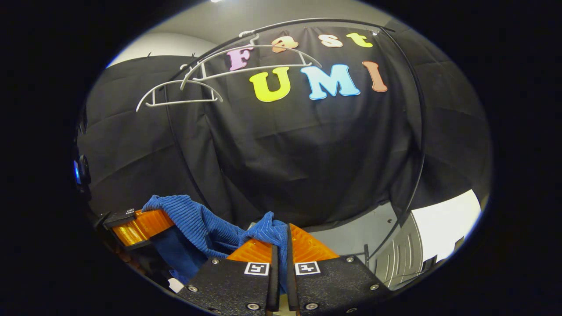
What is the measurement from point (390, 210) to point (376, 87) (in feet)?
3.801

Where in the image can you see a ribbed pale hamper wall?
[399,259]

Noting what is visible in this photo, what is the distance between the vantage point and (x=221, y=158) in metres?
0.928

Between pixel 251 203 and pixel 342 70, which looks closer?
pixel 342 70

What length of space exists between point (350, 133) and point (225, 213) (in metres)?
1.014

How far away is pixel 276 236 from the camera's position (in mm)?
96

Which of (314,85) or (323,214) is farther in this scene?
(323,214)

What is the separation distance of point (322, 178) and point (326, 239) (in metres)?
0.597

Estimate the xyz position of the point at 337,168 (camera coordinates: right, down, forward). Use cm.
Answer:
(35.8, 5.1, 84.8)

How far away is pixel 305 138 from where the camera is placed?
0.790m

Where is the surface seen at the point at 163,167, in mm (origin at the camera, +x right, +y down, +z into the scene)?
(-667, 39, 583)

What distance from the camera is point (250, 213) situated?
99.2 centimetres

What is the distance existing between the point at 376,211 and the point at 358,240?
370 mm

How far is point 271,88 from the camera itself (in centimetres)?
80.7

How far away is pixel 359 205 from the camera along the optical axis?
0.997m

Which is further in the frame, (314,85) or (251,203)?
(251,203)

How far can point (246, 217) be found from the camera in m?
1.009

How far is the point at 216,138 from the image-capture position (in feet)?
3.032
